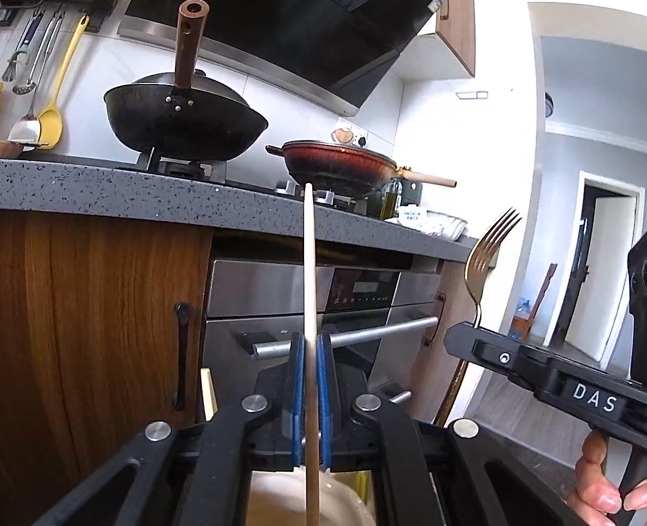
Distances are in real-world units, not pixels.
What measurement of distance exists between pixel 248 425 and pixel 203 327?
0.316m

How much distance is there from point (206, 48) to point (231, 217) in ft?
2.344

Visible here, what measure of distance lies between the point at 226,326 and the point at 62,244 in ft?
0.736

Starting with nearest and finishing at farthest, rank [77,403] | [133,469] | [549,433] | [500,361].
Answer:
[133,469], [500,361], [77,403], [549,433]

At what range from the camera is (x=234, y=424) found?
6.8 cm

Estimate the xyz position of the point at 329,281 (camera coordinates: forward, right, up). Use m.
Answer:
(0.481, 0.009, -0.028)

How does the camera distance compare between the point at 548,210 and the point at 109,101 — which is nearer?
the point at 109,101

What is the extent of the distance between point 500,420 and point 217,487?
1.823 metres

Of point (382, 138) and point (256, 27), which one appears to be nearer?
point (256, 27)

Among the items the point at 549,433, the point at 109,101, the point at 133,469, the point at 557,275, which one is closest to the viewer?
the point at 133,469

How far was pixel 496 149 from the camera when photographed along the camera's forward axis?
1011 millimetres

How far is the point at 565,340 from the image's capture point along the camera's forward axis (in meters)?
3.143

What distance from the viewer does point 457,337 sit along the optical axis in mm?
161

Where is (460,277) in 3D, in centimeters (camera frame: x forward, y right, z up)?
(85.7, 40.6, -4.2)

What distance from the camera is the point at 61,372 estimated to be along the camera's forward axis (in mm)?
235

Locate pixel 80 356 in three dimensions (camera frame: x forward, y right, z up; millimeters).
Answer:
(251, -265, -102)

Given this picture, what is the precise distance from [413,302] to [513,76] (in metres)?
1.041

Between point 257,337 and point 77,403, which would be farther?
point 257,337

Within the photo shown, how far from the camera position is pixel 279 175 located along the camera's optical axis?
1018 millimetres

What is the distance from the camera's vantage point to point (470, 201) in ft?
3.623

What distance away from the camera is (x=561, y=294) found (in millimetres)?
2740

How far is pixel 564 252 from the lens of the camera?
2.708 meters

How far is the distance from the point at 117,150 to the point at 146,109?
357mm
